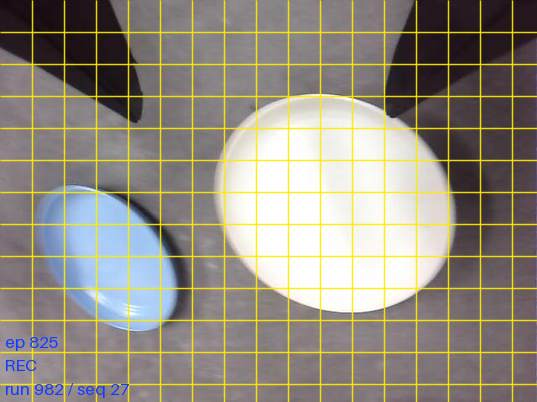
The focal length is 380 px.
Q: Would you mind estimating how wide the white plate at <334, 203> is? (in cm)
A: 20.8 centimeters
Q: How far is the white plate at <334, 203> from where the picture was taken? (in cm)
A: 34.9 centimeters
